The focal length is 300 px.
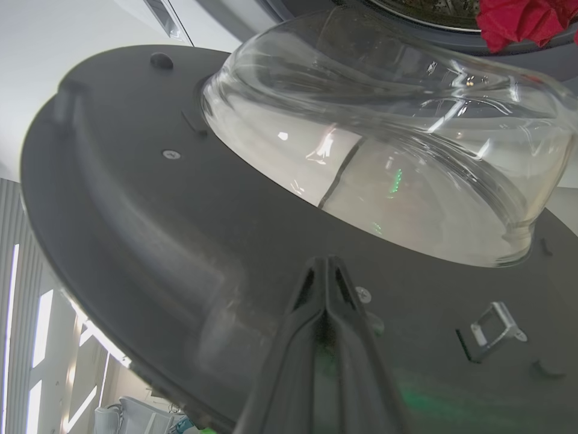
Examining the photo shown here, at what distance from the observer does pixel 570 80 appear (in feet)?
0.833

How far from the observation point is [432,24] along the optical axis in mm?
335

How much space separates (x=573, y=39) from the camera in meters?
0.258

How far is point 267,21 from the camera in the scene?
0.988ft

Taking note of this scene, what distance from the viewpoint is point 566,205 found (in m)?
0.538
